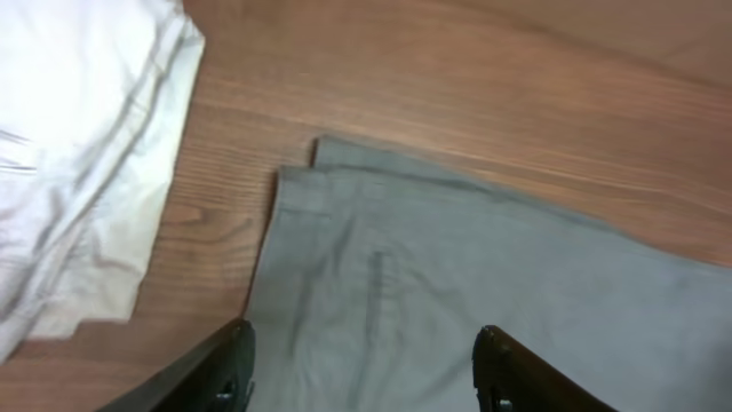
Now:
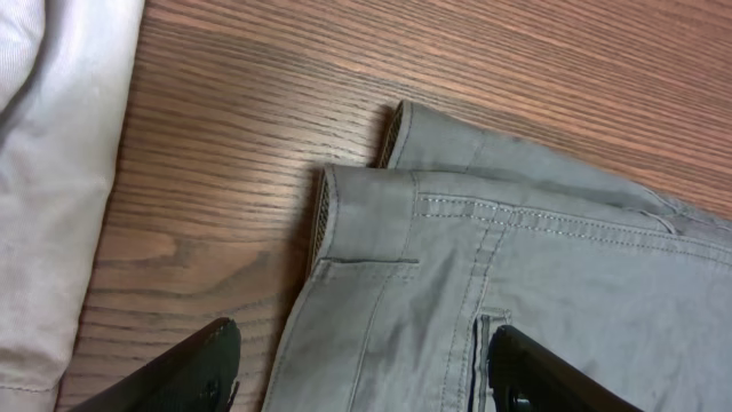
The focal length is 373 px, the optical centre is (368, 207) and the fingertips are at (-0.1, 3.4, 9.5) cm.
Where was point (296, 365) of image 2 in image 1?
[267, 277]
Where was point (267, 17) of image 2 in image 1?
[250, 98]
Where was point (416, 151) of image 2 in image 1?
[329, 158]
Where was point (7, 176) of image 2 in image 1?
[124, 176]
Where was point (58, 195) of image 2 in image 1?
[146, 185]
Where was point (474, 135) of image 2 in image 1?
[362, 151]
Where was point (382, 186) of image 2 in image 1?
[307, 174]
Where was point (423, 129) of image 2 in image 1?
[331, 148]
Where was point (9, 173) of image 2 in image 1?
[125, 175]
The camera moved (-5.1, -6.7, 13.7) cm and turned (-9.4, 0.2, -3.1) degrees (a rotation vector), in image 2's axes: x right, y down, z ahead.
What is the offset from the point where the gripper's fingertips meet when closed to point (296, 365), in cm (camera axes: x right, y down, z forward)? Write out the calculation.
In image 1: (267, 277)
Lens distortion: small
Without the rotation = (267, 277) rotated by (9.4, -0.2, 3.1) degrees = (265, 210)
Disparity in y = 210 - 365 = -155 px
Pixels from centre = 210 - 207 = 3 px
Depth = (focal length * move down - pixels from centre * move ahead) / disparity = (373 * (-6.7) - 3 * 13.7) / (-155) = (-2499.1 - 41.1) / (-155) = -2540.2 / (-155) = 16.4 cm
Right of the camera = (x - centre x) * depth / focal length = (296 - 368) * 16.4 / 373 = -3.2 cm
Down from the camera = (y - centre y) * depth / focal length = (365 - 207) * 16.4 / 373 = 6.9 cm
Offset = (right, down, depth) - fingertips = (-3.2, 6.9, 16.4) - (-0.1, 3.4, 9.5) = (-3.1, 3.5, 6.9) cm
Between the fingers? no
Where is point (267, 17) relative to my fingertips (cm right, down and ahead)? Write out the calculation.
In image 1: (250, 98)
Lens distortion: small, but the point shifts too little to triangulate reliably
Depth by eye ≈ 16.4 cm
Right of the camera = (x - centre x) * depth / focal length = (267 - 368) * 16.4 / 373 = -4.4 cm
Down from the camera = (y - centre y) * depth / focal length = (17 - 207) * 16.4 / 373 = -8.4 cm
Offset = (right, down, depth) - fingertips = (-4.4, -8.4, 16.4) - (-0.1, 3.4, 9.5) = (-4.3, -11.8, 6.9) cm
Between the fingers? no
